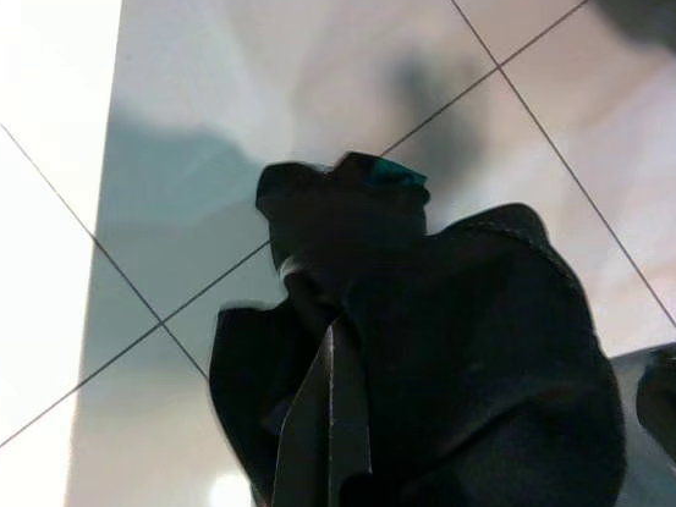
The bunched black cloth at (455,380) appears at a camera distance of 91 millimetres.
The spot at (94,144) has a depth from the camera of 613 millimetres.
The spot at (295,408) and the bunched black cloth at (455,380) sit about 30 millimetres from each other.
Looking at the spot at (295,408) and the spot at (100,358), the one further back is the spot at (100,358).
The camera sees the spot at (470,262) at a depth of 107 millimetres.
